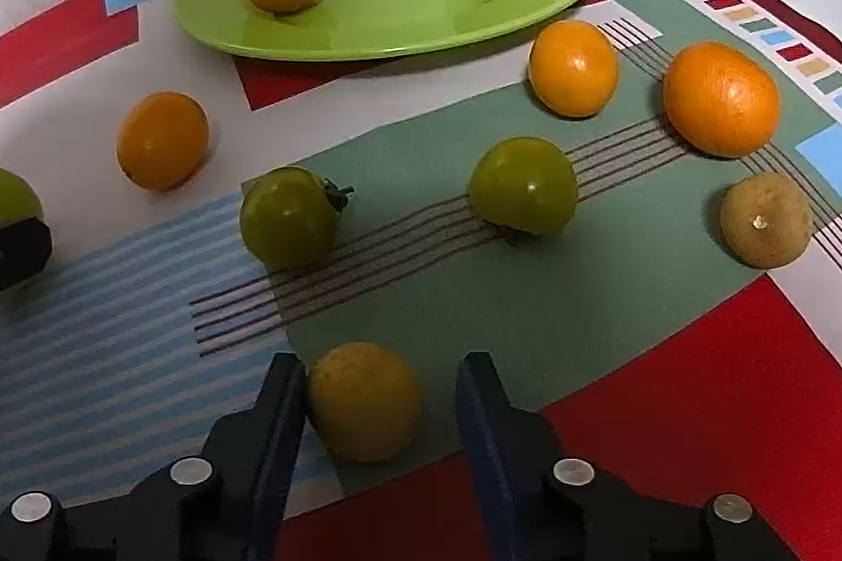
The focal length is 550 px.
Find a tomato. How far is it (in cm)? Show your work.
Position in the image: (288, 219)
Edges: (274, 271), (303, 168)
Span in the image = sqrt((303 - 274)^2 + (271 - 168)^2) = 107 px
Actual span ≈ 3.0 cm
Depth = focal length * actual span / span in the image = 550 * 3.0 / 107 = 15.4 cm
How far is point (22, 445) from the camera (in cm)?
12.8
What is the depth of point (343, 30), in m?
0.22
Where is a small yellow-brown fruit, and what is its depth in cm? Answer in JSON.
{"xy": [363, 399], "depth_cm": 10.7}
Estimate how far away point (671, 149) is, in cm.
16.8
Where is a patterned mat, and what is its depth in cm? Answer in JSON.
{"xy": [683, 409], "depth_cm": 11.4}
